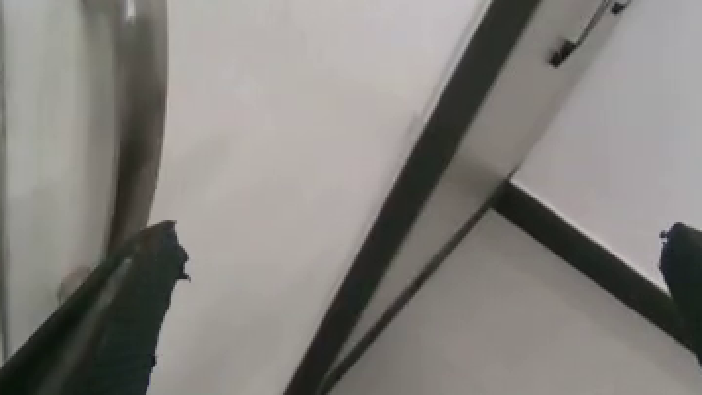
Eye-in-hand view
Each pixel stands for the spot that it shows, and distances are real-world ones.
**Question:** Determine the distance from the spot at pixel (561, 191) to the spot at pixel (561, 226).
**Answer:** About 0.07 meters

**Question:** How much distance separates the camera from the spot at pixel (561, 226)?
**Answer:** About 1.31 meters

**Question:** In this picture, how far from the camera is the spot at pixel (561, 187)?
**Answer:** About 1.33 meters

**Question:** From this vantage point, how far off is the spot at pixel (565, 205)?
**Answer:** About 1.31 meters

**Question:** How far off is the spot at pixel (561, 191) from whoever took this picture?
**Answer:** About 1.33 meters

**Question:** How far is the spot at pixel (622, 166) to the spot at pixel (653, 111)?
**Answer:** About 0.12 meters

